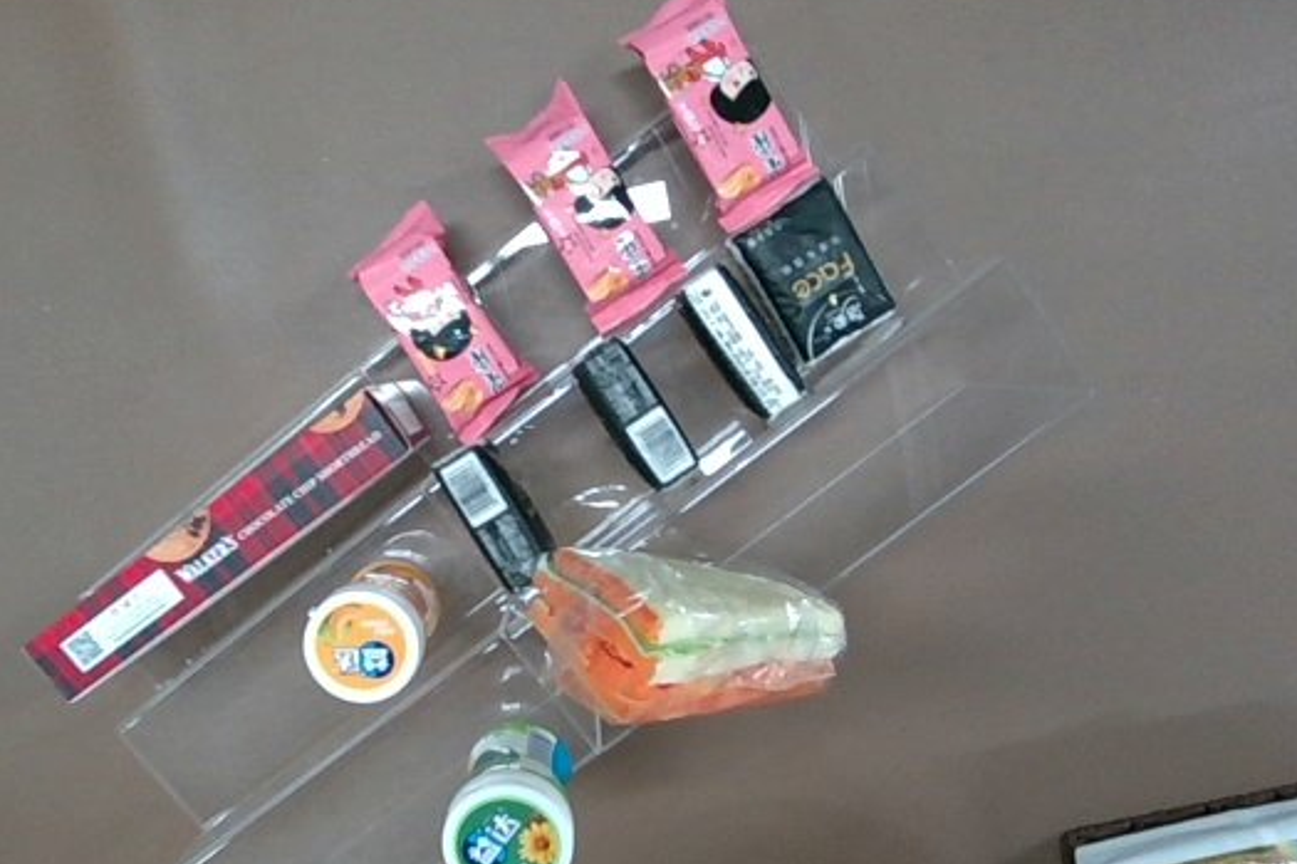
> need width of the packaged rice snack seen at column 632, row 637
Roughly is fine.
0.07 metres
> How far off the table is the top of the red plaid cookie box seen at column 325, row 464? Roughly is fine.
0.11 metres
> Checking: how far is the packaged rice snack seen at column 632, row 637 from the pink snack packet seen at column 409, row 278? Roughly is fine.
0.26 metres
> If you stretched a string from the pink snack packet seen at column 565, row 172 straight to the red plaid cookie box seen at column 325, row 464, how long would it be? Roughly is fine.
0.20 metres
